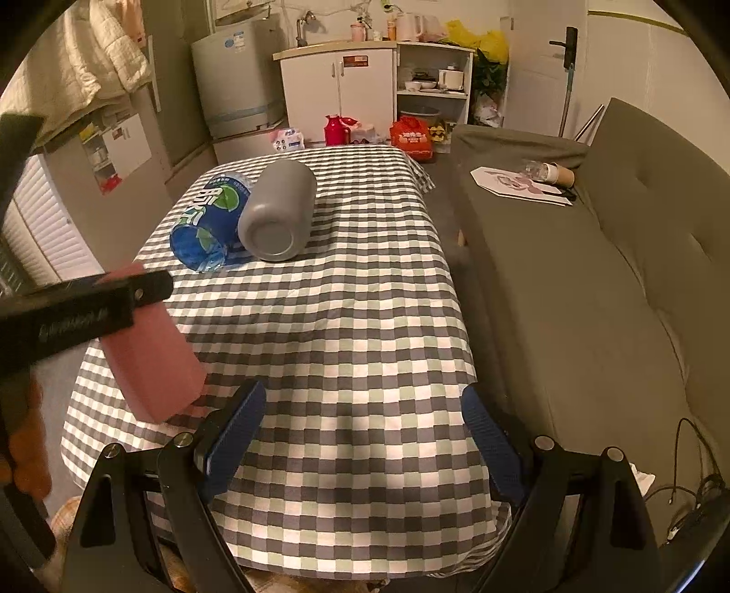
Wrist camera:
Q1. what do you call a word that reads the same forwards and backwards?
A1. a palindrome

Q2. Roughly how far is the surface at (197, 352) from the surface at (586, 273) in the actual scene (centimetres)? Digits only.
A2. 75.9

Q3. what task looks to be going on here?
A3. A pink object is being handled with a gripper at the left side of the table.

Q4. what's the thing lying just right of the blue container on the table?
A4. It's a grey cup or tumbler lying on its side.

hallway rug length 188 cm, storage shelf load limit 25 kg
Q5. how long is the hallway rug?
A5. The hallway rug is 188 cm long.

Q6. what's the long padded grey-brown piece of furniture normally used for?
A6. It's a sofa, normally used for sitting or lounging on.

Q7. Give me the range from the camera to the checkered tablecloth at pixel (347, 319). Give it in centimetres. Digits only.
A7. 21.4

